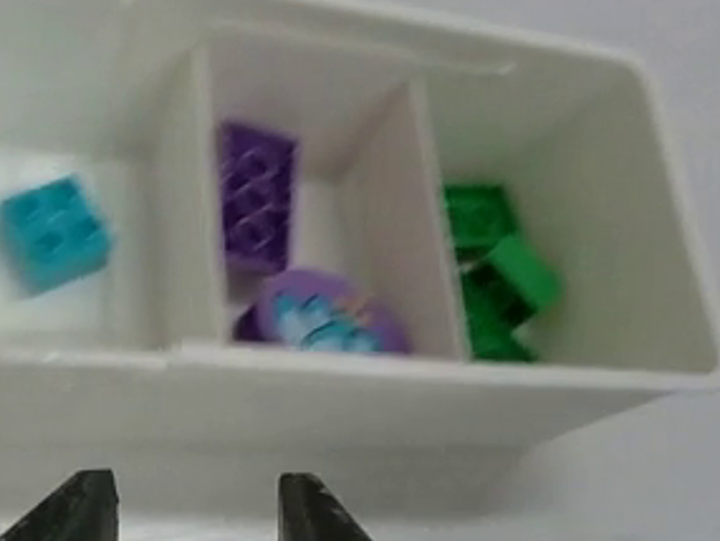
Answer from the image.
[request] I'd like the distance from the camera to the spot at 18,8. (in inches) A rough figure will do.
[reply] About 13 in
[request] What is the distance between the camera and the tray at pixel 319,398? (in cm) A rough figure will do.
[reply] About 31 cm
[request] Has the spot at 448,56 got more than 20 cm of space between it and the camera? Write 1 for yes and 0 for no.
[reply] 1
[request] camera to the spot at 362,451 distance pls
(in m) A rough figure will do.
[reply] About 0.38 m
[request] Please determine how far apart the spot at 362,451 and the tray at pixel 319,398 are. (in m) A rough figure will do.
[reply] About 0.08 m
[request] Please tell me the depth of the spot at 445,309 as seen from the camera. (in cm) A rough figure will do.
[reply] About 35 cm
